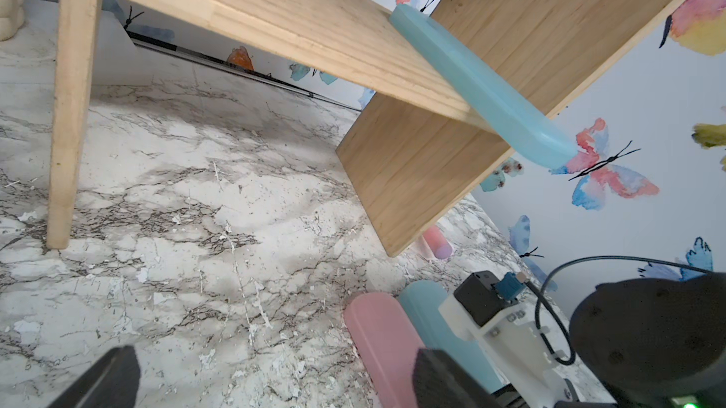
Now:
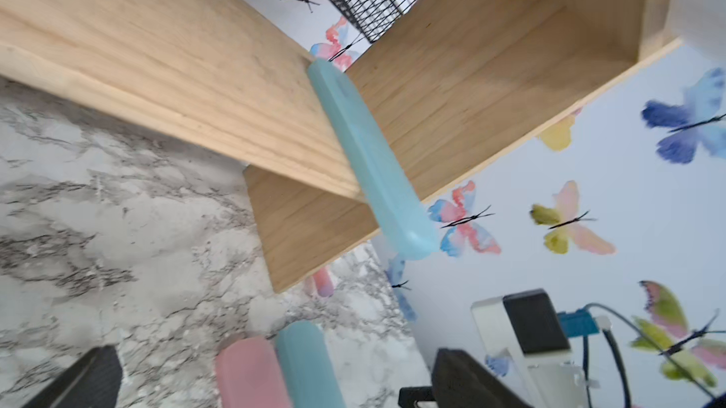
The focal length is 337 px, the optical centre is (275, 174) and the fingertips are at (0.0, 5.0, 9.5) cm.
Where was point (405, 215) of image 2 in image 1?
[530, 120]
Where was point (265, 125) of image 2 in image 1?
[366, 50]
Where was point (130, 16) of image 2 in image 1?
out of view
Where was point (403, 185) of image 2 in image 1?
[520, 99]
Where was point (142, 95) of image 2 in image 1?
[264, 19]
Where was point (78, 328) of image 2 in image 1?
[222, 279]
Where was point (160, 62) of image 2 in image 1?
[270, 2]
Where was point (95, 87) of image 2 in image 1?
[230, 14]
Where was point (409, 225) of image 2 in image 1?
[537, 127]
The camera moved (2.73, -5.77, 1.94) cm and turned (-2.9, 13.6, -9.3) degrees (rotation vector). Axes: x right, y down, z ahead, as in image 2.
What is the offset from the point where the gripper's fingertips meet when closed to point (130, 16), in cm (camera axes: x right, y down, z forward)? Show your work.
Match in image 1: out of view, so can't triangulate
Depth by eye ≈ 18.4 cm
Right of the camera ≈ -7.9 cm
Down from the camera ≈ -8.1 cm
Offset = (right, down, depth) − fingertips = (-7.9, -8.1, 18.4) − (0.0, 5.0, 9.5) = (-7.9, -13.1, 8.9) cm
If I closed now, would that point be between the fingertips? no
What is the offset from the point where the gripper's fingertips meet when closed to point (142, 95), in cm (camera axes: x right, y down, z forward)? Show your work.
Match in image 1: (264, 19)
Lens distortion: small
Corrected for the turn = (264, 19) rotated by (2.9, -13.6, 9.3) degrees = (209, -13)
Shift in y = -13 − 95 = -108 px
Pixels from centre = -13 − 174 = -187 px
Depth = (focal length × move down − pixels from centre × move ahead) ÷ shift = (337 × (-5.77) − (-187) × 1.94) ÷ (-108) = (-1944.49 − (-362.78)) ÷ (-108) = -1581.71 ÷ (-108) = 14.6 cm
Right of the camera ≈ -5.8 cm
Down from the camera ≈ -3.2 cm
Offset = (right, down, depth) − fingertips = (-5.8, -3.2, 14.6) − (0.0, 5.0, 9.5) = (-5.8, -8.2, 5.1) cm
If I closed now, would that point be between the fingertips? no
